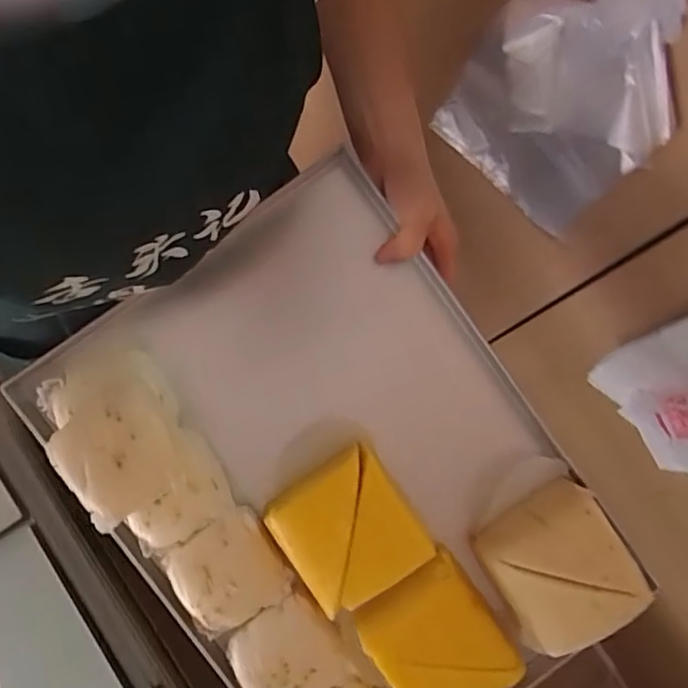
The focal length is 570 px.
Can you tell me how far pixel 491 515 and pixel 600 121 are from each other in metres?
0.333

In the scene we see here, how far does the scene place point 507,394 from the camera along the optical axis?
0.506m

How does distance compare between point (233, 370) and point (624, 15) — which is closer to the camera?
point (624, 15)

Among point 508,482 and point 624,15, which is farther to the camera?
point 508,482

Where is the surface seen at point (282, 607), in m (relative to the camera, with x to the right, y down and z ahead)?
(-0.049, 0.212, 0.455)

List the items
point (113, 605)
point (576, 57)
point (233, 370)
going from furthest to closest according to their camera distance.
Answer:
1. point (113, 605)
2. point (233, 370)
3. point (576, 57)

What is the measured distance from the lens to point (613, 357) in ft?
1.998

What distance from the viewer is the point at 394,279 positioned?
55.5cm

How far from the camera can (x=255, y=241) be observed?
0.624 m

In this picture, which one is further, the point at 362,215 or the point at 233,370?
the point at 233,370

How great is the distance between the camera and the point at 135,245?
0.321 m

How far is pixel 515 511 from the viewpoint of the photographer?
47.2cm

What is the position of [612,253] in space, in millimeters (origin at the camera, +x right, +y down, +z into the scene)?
(284, -96, 605)

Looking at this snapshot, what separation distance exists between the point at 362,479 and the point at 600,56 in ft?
1.215

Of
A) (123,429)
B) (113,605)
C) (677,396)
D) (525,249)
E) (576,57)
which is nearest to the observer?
(123,429)

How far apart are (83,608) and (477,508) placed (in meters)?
0.634

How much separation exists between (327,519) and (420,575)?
8.8 centimetres

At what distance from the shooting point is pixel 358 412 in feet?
1.912

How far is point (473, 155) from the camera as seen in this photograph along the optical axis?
0.599 m

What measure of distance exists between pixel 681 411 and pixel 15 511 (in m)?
0.877

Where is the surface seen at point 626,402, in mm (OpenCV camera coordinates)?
(305, 63, 617)

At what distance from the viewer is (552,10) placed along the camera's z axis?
0.432m

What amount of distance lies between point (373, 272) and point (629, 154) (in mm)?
242
